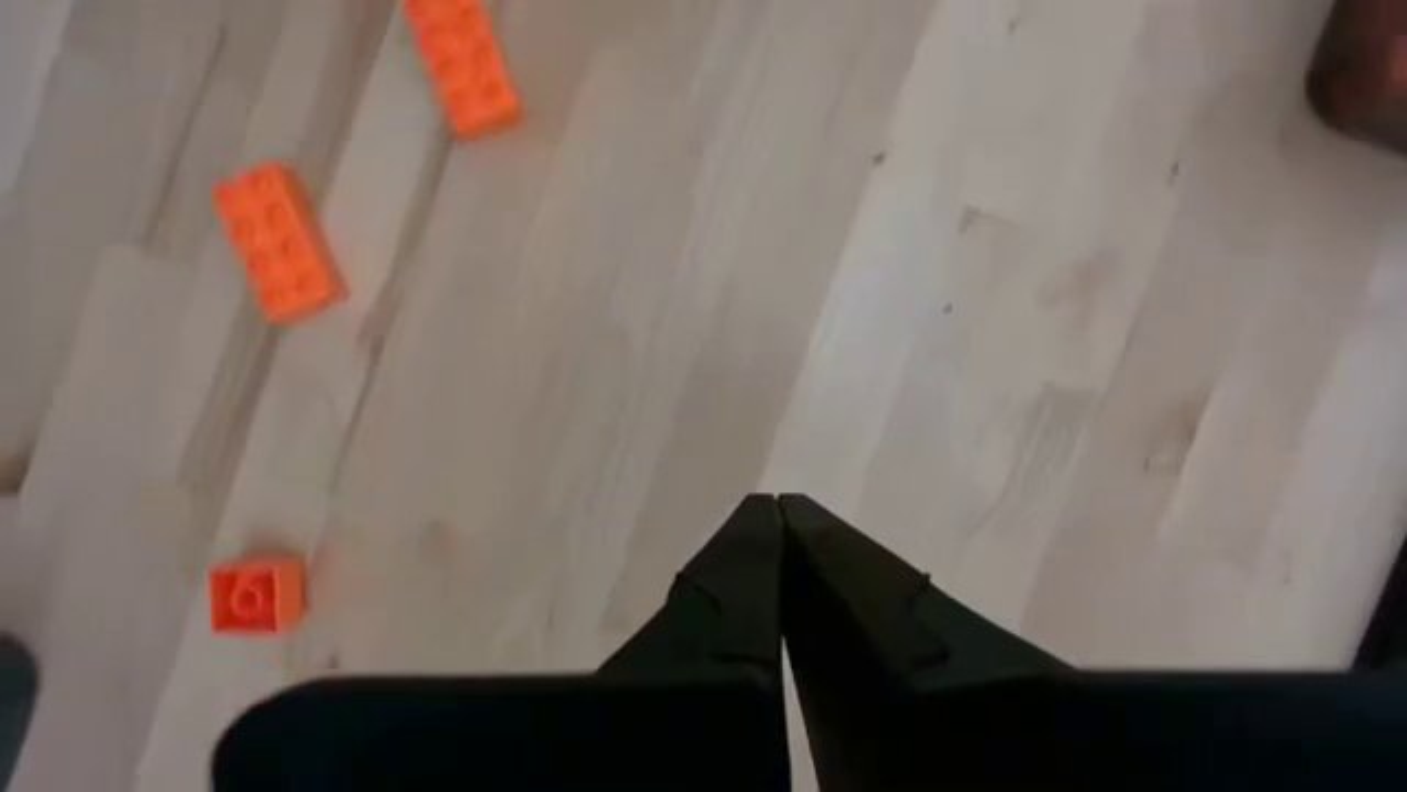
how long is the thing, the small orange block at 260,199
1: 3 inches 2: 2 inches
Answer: 1
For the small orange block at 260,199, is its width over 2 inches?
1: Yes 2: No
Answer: 2
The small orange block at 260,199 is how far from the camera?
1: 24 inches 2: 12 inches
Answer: 2
